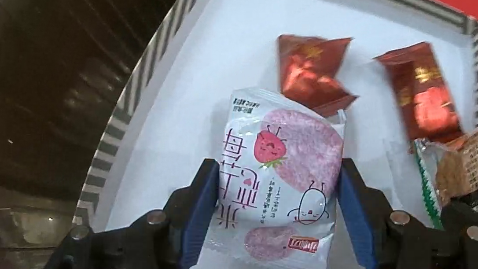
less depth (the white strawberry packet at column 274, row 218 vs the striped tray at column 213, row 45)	white strawberry packet
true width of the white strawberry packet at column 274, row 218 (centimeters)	4.8
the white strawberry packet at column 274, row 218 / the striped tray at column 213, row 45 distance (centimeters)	13.1
